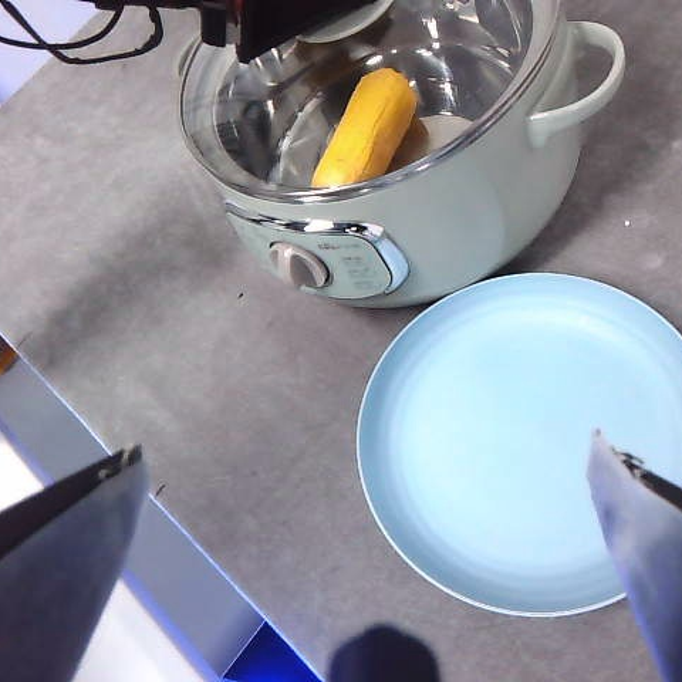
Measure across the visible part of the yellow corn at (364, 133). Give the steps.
Physical size ≈ 4.1 cm
Endpoints: (340, 121), (395, 148)
Size in the image = √((395 - 340)² + (148 - 121)²) = 61 px
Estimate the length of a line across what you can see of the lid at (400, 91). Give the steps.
Physical size ≈ 22.0 cm
Endpoints: (188, 139), (543, 59)
Size in the image = √((543 - 188)² + (139 - 59)²) = 364 px
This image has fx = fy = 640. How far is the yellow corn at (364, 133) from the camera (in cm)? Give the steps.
Depth = focal length × physical size / size in the image = 640 × 4.1 / 61 = 43.0 cm
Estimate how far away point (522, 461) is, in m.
0.373
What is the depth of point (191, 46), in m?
0.447
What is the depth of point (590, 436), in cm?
36.6
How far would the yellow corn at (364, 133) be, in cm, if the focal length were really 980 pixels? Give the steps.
Depth = focal length × physical size / size in the image = 980 × 4.1 / 61 = 65.9 cm
